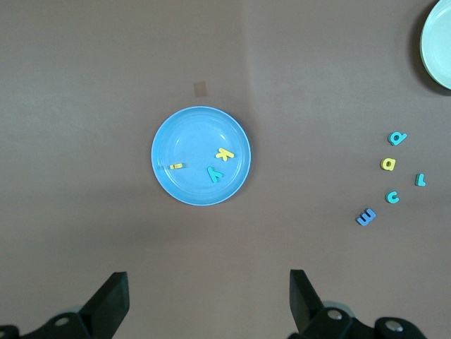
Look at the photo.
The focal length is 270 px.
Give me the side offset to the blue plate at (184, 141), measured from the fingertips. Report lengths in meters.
left: 0.078m
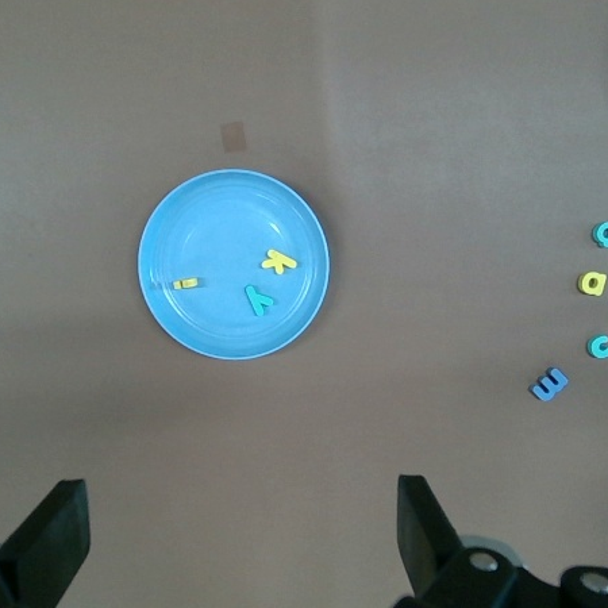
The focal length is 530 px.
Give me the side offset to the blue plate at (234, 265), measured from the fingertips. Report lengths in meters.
left: 0.037m
